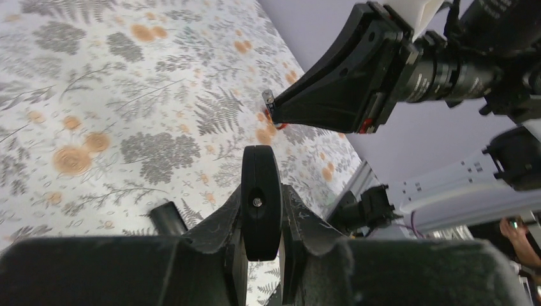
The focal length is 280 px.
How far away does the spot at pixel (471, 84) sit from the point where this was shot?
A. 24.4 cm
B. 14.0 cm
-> A.
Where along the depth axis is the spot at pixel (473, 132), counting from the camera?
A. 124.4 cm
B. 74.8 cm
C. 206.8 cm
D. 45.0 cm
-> B.
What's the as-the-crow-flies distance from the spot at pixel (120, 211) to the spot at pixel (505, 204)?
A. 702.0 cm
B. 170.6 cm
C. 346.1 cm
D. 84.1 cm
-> D.
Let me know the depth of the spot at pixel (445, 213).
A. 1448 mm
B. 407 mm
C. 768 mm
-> C.
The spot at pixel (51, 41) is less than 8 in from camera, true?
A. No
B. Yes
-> A.
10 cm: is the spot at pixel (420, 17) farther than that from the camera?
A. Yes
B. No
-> A.
